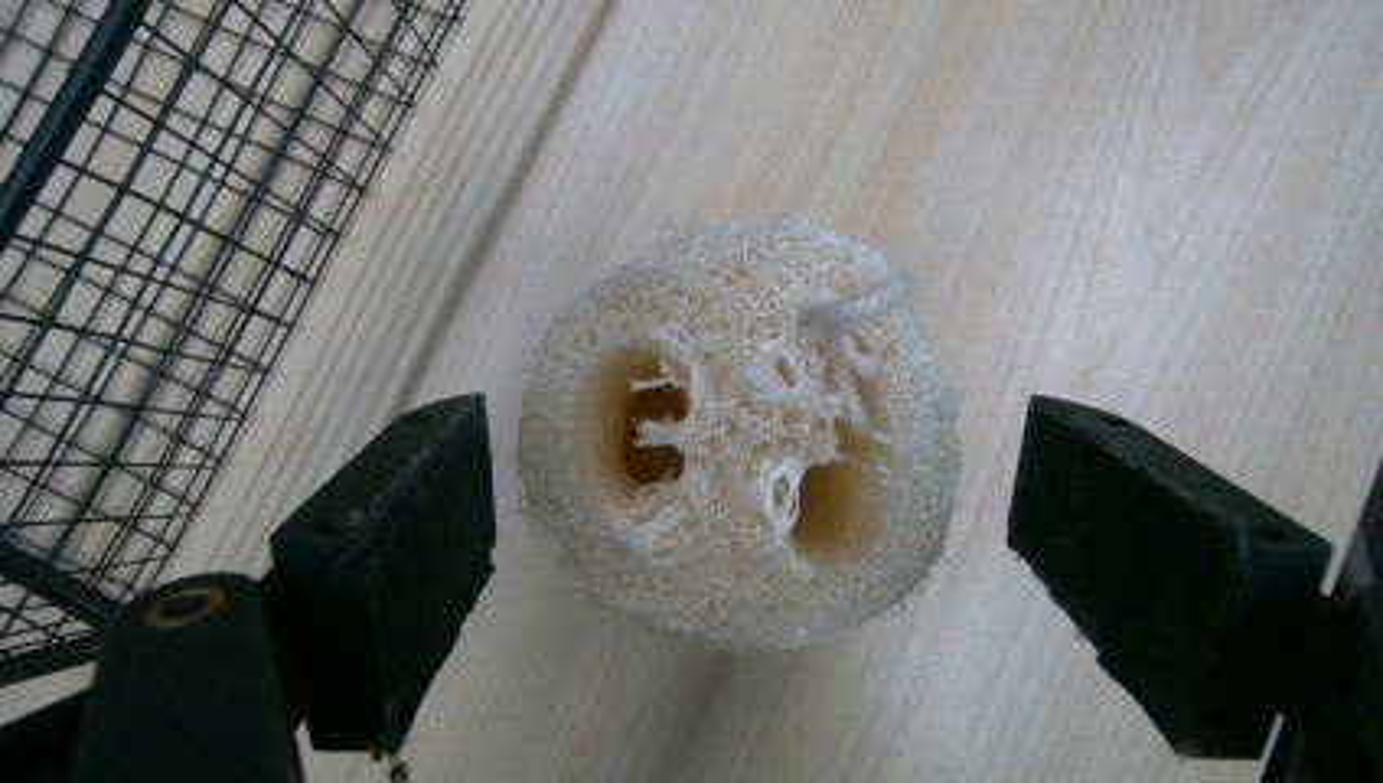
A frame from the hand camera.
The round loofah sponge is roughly 5.9 centimeters across.
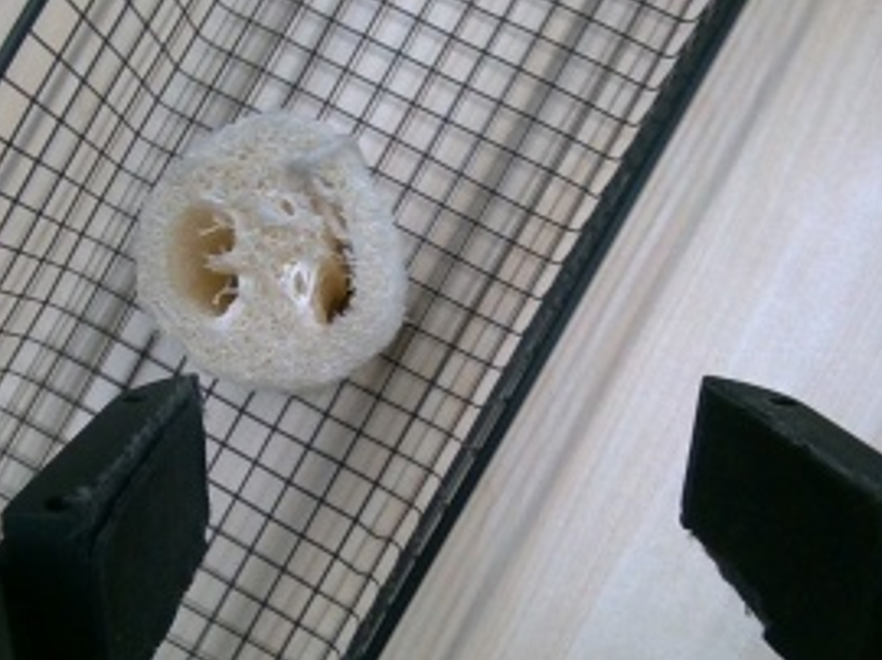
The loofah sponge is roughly 5.7 centimeters across.
